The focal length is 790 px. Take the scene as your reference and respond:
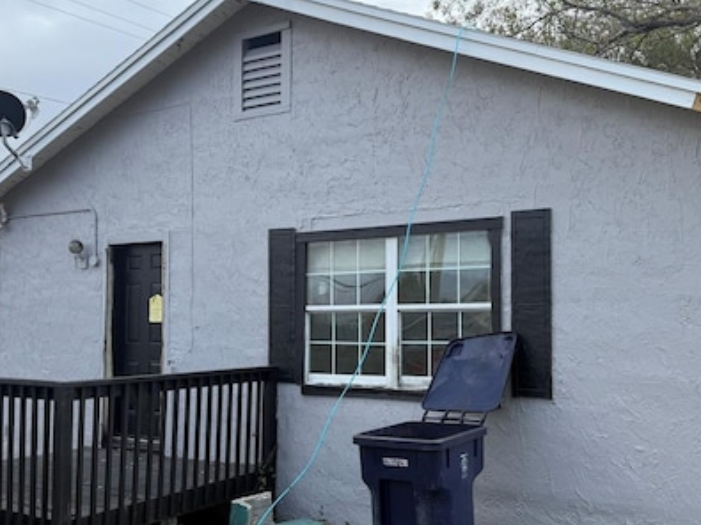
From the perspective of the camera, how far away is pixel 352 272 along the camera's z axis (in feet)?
21.8

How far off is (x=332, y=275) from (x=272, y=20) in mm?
2392

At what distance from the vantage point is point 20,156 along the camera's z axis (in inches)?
317

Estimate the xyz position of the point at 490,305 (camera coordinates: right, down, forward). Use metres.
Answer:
(1.05, 0.33, 5.93)

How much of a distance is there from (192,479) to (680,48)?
1139 cm

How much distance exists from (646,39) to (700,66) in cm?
101

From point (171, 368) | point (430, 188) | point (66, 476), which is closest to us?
point (66, 476)

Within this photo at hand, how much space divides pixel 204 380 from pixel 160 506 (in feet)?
3.33

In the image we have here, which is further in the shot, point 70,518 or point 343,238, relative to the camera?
point 343,238

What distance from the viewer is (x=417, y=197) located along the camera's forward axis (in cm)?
628

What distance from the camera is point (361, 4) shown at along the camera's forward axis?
6329mm

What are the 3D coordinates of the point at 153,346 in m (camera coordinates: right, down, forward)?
(-1.96, 0.84, 7.85)

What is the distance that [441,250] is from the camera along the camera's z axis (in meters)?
6.20

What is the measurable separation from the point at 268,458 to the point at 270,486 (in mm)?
247

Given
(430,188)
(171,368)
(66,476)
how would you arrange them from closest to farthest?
(66,476) → (430,188) → (171,368)

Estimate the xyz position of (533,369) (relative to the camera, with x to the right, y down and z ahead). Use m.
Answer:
(1.31, 0.77, 5.65)

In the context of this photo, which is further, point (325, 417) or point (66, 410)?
point (325, 417)

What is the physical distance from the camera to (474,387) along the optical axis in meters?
5.38

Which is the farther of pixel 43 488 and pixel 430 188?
pixel 430 188

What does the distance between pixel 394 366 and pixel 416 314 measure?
1.46 ft

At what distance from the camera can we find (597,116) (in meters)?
5.62

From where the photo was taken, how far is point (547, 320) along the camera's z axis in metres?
5.63

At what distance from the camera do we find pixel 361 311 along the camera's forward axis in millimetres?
6539
